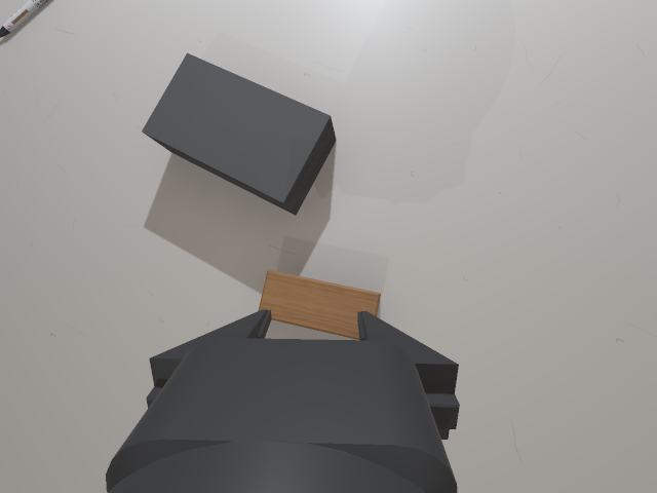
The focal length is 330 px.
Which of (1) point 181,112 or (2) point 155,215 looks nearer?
(1) point 181,112

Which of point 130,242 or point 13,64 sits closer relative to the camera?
point 130,242

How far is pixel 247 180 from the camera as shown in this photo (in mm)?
214

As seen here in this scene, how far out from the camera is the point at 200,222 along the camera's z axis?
252mm

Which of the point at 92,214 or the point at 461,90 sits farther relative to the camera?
the point at 92,214

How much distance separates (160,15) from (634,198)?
15.04 inches

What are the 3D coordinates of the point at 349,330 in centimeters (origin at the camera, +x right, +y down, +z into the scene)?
(1.3, 5.1, 20.3)

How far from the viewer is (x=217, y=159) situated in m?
0.218

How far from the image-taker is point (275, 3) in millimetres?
269

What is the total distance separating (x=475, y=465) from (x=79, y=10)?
46.9 cm

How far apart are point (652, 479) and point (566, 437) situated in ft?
0.161

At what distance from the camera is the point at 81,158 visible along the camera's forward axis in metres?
0.273

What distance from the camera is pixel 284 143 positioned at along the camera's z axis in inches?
8.41

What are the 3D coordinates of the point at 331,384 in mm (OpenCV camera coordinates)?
(1, 30, 73)

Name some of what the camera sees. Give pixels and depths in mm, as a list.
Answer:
- block [316, 303]: 208 mm

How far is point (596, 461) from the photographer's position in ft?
0.653

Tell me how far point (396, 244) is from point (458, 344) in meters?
0.076

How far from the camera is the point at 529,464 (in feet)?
0.667
